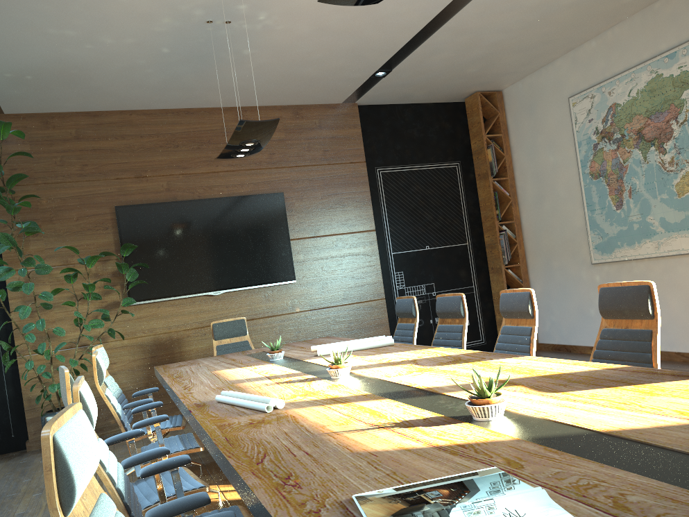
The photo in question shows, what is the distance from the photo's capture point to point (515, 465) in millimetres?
1597

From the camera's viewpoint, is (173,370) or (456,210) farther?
(456,210)

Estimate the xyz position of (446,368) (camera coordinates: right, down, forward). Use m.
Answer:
(0.55, 0.60, 3.31)

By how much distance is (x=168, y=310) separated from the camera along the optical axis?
23.9 feet

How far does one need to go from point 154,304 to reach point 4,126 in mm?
2527

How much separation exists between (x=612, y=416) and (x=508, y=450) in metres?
0.44

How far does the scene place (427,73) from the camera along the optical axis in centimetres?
761

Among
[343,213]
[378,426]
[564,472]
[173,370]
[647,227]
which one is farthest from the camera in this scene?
[343,213]

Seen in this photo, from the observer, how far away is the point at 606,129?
23.4 ft

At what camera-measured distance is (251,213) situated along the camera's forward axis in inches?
303

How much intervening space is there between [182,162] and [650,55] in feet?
17.5

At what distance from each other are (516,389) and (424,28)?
4.62 m

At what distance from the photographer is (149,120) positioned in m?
7.42

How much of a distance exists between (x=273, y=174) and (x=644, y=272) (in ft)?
14.9

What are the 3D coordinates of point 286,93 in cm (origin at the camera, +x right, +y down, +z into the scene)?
(-70, -201, 757)

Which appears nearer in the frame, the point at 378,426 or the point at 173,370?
the point at 378,426

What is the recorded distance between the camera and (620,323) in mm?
3449

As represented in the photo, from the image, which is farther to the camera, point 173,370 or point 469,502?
point 173,370

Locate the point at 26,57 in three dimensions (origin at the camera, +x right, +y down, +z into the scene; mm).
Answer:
(-2820, -1783, 5533)

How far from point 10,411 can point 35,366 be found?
0.57 meters

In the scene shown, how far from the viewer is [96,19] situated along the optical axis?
5.02 m

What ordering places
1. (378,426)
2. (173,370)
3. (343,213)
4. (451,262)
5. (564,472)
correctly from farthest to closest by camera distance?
(451,262) > (343,213) > (173,370) > (378,426) > (564,472)

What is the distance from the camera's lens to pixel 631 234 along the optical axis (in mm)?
6938
